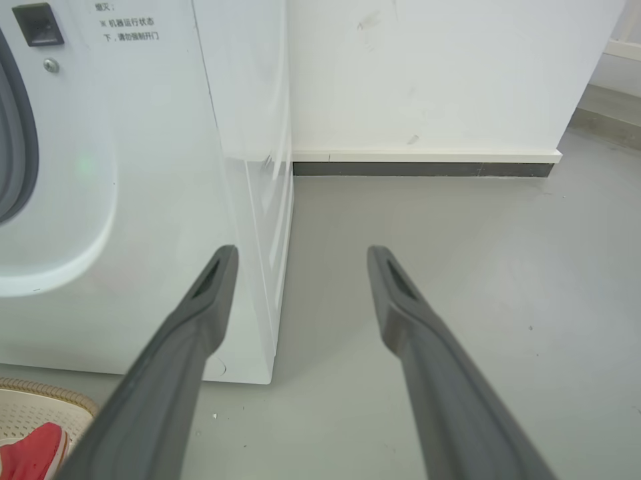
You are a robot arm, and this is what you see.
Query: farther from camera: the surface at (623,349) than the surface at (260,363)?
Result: yes
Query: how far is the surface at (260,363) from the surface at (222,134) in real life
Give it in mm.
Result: 320mm
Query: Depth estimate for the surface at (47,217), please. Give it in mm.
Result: 276mm
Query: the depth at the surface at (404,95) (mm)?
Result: 760mm
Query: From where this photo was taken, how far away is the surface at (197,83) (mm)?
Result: 178mm
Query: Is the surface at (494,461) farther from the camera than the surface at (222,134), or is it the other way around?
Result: the surface at (222,134)
